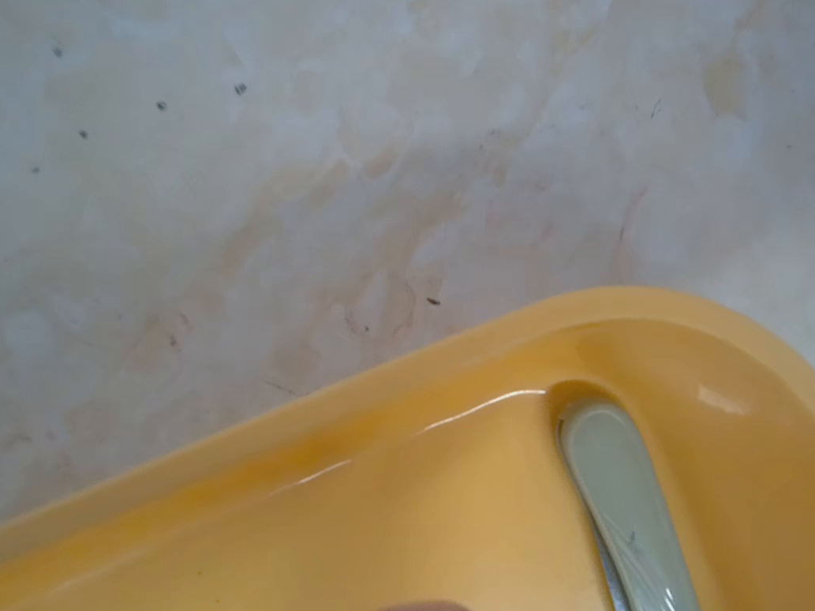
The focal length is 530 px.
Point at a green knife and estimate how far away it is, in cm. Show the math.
Location: (645, 563)
Edges: (611, 593), (686, 568)
Span in the image = sqrt((686 - 611)^2 + (593 - 568)^2) = 79 px
Real span ≈ 2.0 cm
Depth = focal length * real span / span in the image = 530 * 2.0 / 79 = 13.4 cm
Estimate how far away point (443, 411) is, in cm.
14.1
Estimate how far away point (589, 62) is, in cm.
15.2
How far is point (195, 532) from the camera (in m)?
0.136
